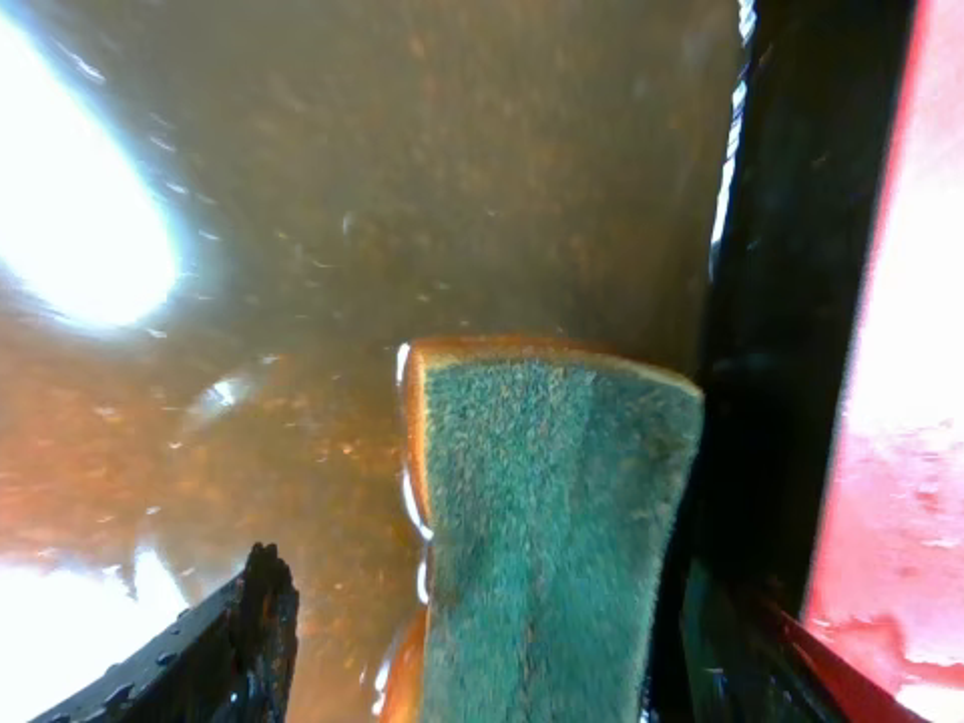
Relative to the TCP, is the green sponge @ x=553, y=428 off to the right?
A) Yes
B) No
A
With 50 mm more along my pointing direction, would I still be short of the green sponge @ x=553, y=428?
A) Yes
B) No
B
What's the gripper-frame vertical offset between the gripper's line and the green sponge @ x=553, y=428?
up by 11 mm
